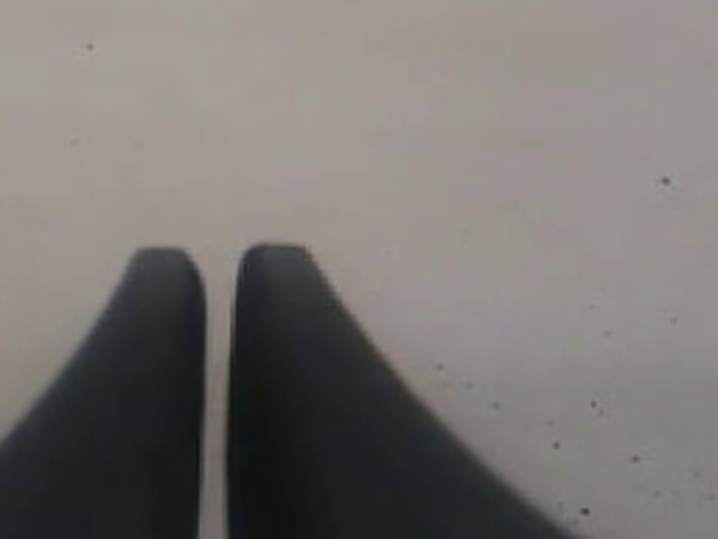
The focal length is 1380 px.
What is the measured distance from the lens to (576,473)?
0.395 m

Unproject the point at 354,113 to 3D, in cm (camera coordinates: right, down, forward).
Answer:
(-0.1, -5.7, 50.9)

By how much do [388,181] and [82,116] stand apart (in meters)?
0.109

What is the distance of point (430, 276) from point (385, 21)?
0.158m

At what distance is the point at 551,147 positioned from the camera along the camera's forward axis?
0.514 meters

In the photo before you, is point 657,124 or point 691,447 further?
point 657,124

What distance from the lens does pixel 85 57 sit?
0.504 meters

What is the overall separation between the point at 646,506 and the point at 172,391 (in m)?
0.315

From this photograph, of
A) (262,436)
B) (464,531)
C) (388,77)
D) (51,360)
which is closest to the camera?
(464,531)

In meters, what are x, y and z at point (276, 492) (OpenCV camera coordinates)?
(-0.005, 0.014, 0.091)

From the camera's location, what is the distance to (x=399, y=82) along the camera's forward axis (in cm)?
52.9

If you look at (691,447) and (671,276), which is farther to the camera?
(671,276)

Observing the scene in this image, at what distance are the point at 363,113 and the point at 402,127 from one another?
1.6 centimetres

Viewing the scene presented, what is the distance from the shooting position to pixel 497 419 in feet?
1.325

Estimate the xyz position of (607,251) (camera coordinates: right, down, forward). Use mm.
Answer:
(81, -7, 472)

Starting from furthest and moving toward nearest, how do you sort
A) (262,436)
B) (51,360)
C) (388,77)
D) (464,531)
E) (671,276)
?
1. (388,77)
2. (671,276)
3. (51,360)
4. (262,436)
5. (464,531)

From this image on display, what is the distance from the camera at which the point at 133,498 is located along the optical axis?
78 millimetres

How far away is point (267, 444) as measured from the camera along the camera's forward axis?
0.318 feet

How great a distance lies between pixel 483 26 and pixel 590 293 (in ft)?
0.536

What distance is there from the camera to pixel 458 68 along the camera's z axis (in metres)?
0.546

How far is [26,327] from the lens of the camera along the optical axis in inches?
15.55

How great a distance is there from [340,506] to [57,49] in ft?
1.480
